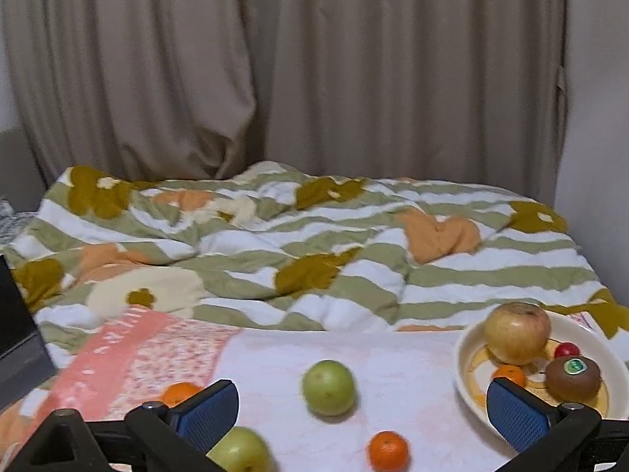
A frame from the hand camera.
the green fruit span across: 51 millimeters
the mandarin z distance from camera: 321 millimeters
which nearer the white towel vs the green fruit: the green fruit
